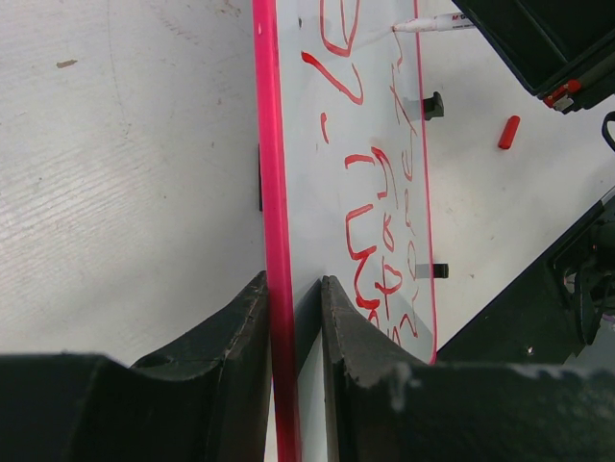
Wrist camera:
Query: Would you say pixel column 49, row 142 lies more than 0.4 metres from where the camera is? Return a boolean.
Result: false
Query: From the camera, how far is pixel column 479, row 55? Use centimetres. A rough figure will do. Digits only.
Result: 44
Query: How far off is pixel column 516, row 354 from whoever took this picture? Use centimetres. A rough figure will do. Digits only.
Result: 44
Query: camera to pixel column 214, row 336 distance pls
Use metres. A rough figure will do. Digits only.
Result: 0.09
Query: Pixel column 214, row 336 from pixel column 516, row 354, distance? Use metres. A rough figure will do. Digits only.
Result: 0.45
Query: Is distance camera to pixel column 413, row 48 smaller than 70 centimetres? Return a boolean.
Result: true
